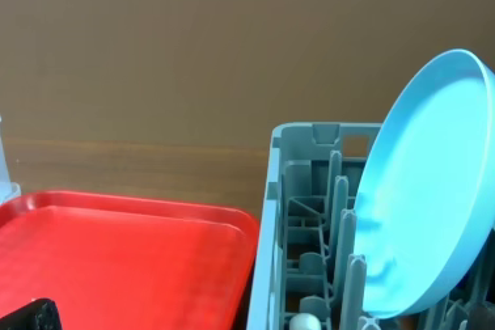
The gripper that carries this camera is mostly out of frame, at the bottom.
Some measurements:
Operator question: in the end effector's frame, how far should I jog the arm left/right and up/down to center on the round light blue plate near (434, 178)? Right: 4.9 inches / down: 2.6 inches.
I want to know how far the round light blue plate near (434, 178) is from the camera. 12.2 inches.
